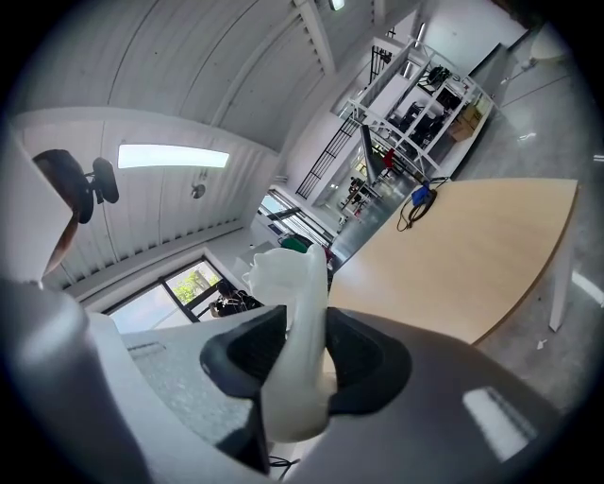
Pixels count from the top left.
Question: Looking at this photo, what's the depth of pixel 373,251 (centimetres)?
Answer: 80.5 centimetres

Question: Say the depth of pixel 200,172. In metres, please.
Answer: 1.478 metres

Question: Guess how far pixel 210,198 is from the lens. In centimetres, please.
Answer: 193.6 centimetres

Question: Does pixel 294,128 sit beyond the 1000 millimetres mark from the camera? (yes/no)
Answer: Yes

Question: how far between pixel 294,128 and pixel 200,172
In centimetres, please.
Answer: 165.2 centimetres

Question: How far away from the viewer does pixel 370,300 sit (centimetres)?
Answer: 51.8 centimetres

